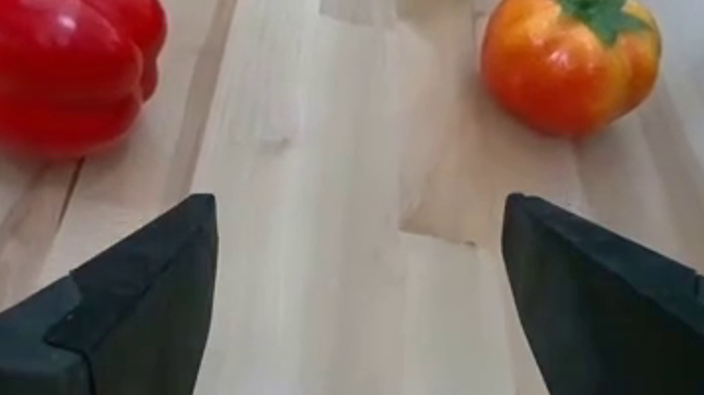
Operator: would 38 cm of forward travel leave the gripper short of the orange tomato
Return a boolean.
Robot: False
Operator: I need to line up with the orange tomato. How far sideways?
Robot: 10.6 cm to the right.
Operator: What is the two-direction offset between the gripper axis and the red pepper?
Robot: 9.7 cm to the left, 0.4 cm up.
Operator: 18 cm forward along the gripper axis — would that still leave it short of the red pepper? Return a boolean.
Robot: False
